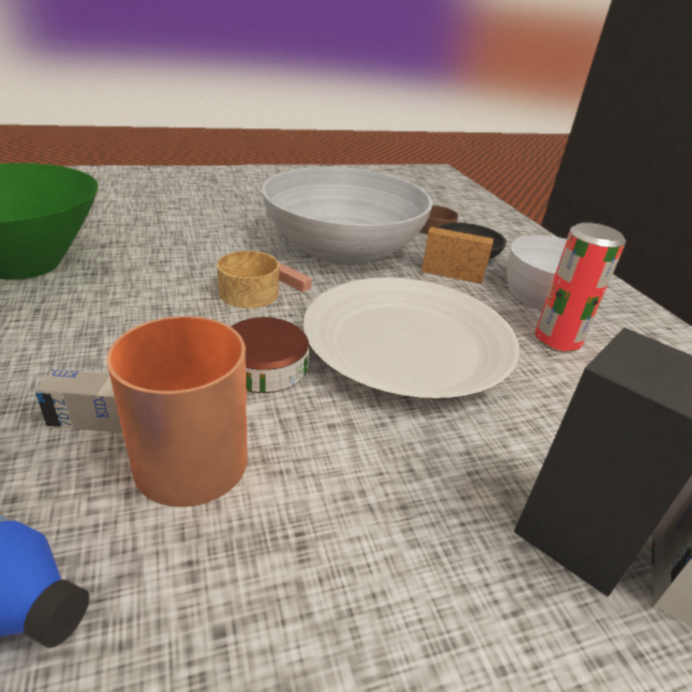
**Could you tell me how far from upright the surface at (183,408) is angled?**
0°.

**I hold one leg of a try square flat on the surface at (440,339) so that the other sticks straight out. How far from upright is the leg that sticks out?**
0°.

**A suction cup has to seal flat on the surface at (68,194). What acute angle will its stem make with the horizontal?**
32°.

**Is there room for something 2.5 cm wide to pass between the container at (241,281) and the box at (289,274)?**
No.

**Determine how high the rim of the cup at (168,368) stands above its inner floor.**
9.9 cm.

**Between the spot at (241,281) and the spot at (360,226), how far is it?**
15.6 cm.

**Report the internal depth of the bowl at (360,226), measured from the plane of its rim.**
7.7 cm.

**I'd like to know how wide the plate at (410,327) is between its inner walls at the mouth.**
21.7 cm.

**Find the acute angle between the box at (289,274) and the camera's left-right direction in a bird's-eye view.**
40°.

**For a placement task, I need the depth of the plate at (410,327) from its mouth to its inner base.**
2.0 cm.

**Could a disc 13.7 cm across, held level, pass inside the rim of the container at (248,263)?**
No.

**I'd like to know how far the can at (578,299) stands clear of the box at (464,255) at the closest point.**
11.4 cm.

